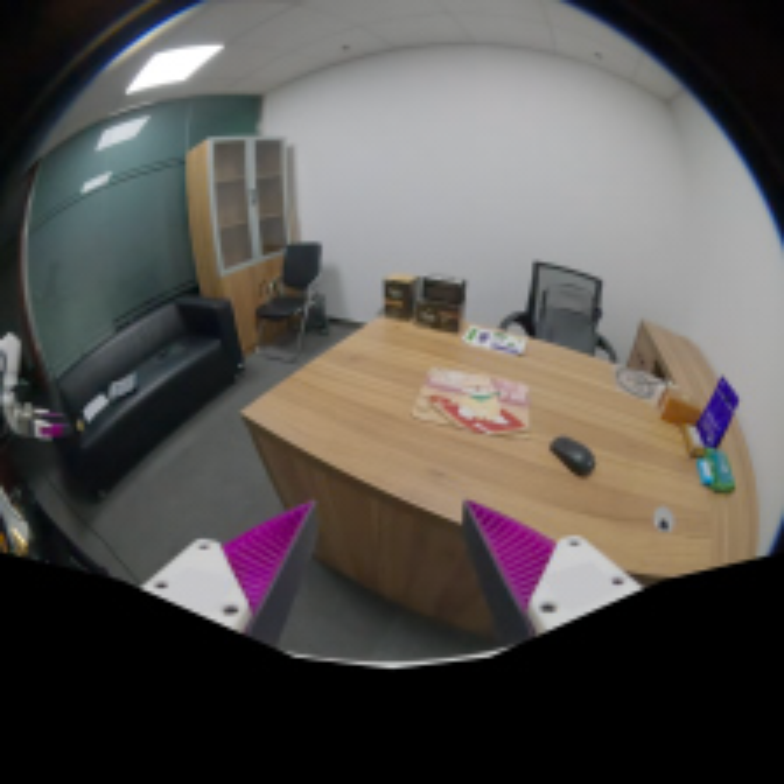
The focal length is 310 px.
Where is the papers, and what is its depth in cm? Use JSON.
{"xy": [470, 397], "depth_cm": 70.5}
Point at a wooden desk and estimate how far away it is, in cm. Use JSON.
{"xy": [386, 439], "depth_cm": 60.6}
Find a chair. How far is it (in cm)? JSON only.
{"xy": [565, 309], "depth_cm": 134.8}
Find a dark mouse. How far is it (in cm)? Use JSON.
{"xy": [572, 453], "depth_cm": 51.4}
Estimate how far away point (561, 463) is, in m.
0.530
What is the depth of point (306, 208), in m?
2.246
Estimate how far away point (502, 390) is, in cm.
72.8
